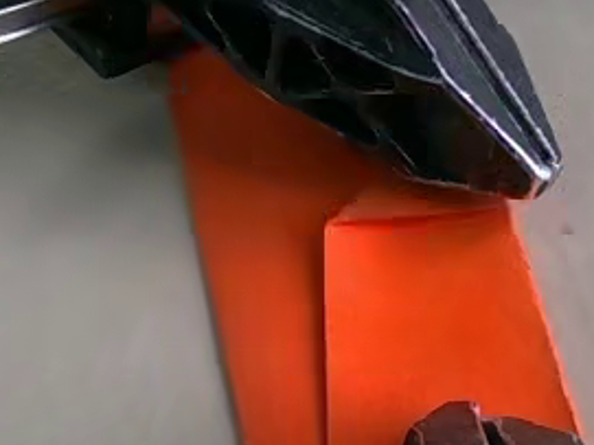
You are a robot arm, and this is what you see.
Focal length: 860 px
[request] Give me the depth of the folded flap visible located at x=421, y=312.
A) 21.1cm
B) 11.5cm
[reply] B) 11.5cm
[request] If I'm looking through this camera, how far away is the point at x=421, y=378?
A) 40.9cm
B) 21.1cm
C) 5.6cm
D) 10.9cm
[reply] D) 10.9cm
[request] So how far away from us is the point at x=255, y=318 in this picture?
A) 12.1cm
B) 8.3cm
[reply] A) 12.1cm
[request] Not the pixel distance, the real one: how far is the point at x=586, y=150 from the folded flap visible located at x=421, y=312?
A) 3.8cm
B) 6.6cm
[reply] A) 3.8cm
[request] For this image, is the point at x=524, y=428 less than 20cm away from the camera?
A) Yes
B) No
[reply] A) Yes
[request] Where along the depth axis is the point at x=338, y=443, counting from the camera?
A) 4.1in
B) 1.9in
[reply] A) 4.1in
